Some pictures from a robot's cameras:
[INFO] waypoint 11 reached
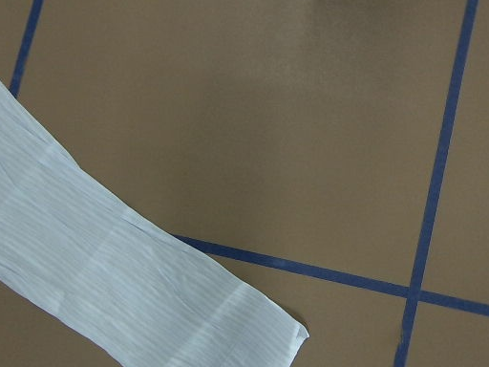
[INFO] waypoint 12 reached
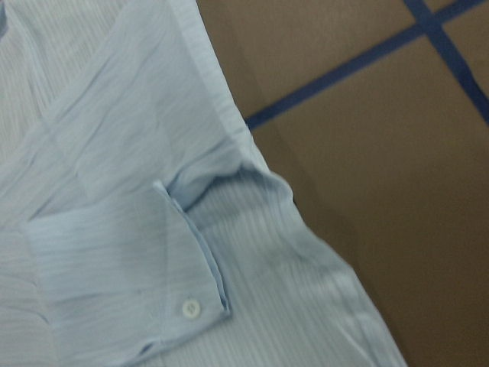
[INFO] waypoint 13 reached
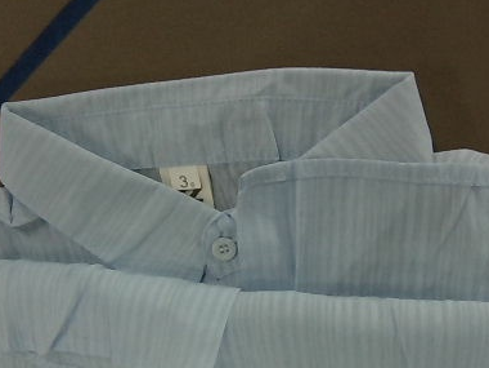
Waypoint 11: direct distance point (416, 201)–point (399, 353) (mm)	138
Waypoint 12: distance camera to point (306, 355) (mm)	162
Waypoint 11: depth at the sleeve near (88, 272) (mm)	416
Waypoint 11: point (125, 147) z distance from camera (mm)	423
